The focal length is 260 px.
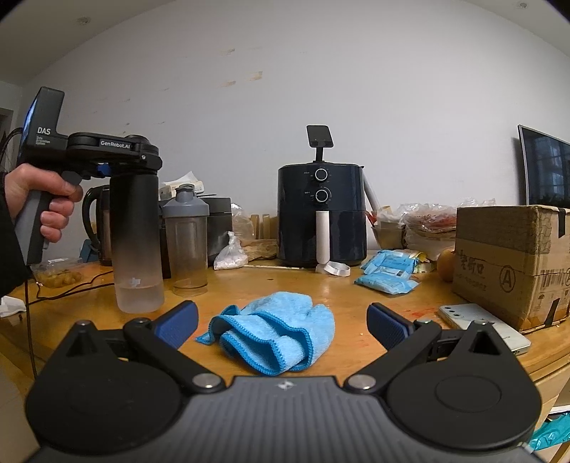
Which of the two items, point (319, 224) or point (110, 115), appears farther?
point (110, 115)

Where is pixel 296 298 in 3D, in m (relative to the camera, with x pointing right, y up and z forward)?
(0.017, -0.077, 0.344)

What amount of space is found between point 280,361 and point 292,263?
528 mm

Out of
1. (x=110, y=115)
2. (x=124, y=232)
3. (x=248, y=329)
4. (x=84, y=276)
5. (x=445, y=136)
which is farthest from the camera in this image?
(x=110, y=115)

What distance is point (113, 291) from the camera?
0.482 metres

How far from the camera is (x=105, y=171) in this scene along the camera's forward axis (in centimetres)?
29.8

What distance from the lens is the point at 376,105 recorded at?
1.045m

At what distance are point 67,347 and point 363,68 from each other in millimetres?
1365

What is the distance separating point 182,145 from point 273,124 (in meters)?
0.451

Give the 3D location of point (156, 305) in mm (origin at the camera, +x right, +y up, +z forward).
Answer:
(-175, -90, 328)

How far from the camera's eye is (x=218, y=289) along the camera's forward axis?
0.531 metres

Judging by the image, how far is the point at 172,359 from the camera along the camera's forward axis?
6.5 centimetres

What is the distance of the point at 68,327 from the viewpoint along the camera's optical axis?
0.282 m

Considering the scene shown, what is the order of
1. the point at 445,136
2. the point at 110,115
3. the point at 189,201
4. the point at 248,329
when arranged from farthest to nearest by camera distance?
the point at 110,115 > the point at 445,136 > the point at 189,201 > the point at 248,329

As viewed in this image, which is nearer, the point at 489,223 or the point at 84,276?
the point at 489,223

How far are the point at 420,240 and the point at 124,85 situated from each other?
1.697 m

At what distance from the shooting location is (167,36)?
1112 millimetres

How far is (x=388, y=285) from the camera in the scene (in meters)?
0.463

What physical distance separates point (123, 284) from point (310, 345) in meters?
0.251

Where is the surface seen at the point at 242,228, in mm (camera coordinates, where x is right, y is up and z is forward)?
(-156, 45, 979)

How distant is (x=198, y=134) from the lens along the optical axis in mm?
1155

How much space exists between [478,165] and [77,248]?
230.3cm

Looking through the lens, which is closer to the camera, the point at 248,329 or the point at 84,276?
the point at 248,329
